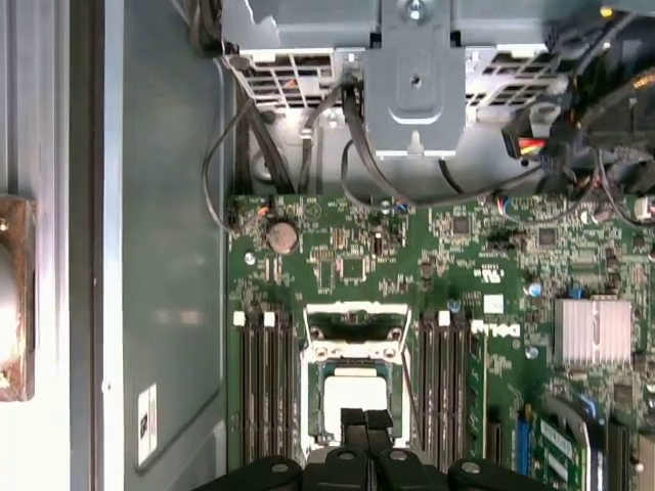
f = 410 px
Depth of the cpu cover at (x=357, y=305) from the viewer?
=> roughly 28.1 centimetres
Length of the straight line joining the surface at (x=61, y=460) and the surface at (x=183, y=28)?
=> roughly 33.2 centimetres
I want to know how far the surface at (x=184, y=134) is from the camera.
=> roughly 21.8 centimetres
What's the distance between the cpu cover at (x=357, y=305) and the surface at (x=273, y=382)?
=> roughly 7.9 centimetres
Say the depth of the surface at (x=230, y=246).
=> roughly 28.7 centimetres
